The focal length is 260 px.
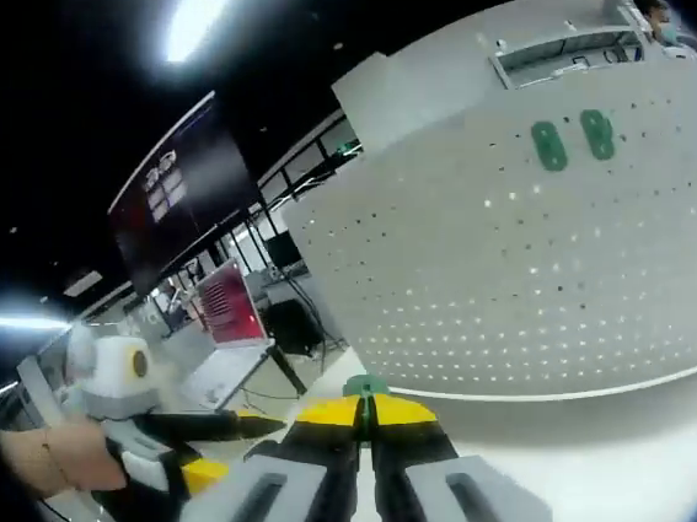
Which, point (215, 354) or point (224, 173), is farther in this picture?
point (215, 354)

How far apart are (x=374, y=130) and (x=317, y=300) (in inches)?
77.04

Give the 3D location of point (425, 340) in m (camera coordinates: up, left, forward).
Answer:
(-0.110, -0.107, 0.338)

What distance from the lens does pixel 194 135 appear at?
0.523 meters

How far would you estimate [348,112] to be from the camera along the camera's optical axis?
8.928 feet

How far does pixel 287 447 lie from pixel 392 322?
31.7 cm

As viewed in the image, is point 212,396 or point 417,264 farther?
point 212,396

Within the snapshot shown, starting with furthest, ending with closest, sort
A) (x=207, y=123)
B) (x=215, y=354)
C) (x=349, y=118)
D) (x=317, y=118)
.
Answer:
(x=317, y=118)
(x=349, y=118)
(x=215, y=354)
(x=207, y=123)

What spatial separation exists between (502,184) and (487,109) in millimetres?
71

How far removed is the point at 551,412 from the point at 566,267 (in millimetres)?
207

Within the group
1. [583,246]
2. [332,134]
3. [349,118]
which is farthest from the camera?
[332,134]

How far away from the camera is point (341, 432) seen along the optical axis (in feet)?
0.229

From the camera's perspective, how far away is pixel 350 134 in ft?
12.041

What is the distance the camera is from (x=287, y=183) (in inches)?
192.74

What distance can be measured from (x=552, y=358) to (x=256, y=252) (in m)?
6.059

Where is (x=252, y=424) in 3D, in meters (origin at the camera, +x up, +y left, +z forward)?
(-0.156, 0.095, 0.204)

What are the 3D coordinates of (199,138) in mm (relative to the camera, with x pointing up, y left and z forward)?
(311, 375, 524)

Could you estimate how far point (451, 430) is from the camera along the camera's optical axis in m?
0.295

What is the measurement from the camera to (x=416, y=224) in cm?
27.5

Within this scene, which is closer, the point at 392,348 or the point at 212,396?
the point at 392,348

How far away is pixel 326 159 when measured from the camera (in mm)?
4130

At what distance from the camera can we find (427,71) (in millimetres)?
2107

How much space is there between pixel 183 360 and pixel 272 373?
2.284 meters
